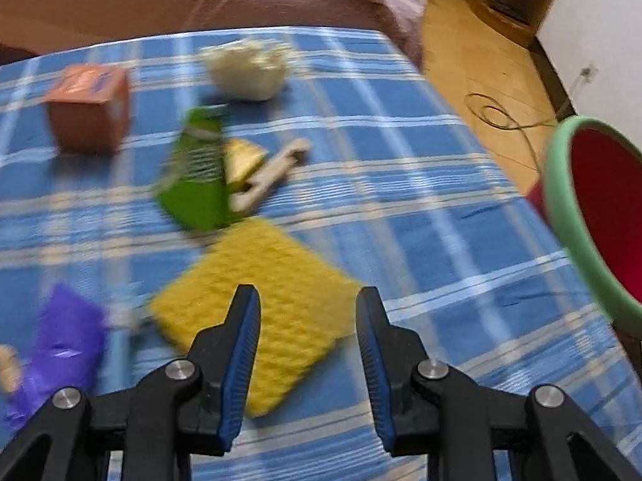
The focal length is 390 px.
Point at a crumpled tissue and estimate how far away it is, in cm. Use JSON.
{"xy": [246, 71], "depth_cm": 26.6}
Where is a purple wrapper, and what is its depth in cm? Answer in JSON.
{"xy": [62, 348], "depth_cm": 13.3}
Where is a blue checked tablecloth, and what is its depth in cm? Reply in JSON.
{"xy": [381, 159], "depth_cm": 27.5}
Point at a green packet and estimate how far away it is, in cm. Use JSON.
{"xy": [195, 178], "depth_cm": 20.0}
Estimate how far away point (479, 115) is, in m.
1.401
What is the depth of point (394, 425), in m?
0.066
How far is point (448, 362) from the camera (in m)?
0.182
